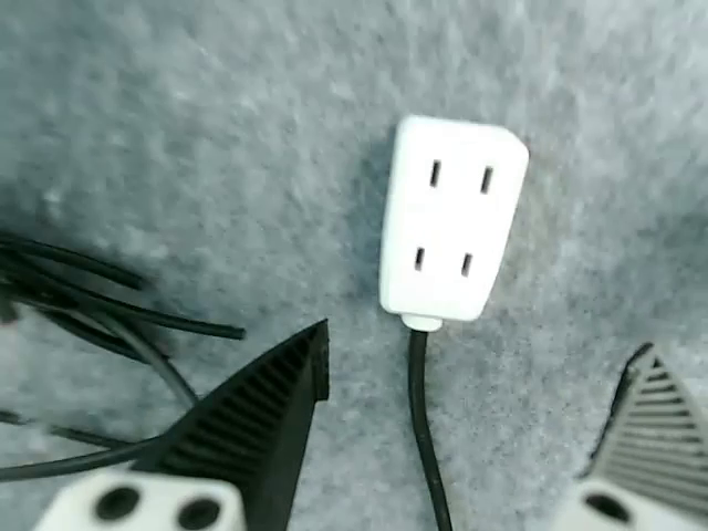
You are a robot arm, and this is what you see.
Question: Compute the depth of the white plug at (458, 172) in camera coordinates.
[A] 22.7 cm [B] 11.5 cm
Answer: B

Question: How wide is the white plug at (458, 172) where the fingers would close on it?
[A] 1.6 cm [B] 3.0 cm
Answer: B

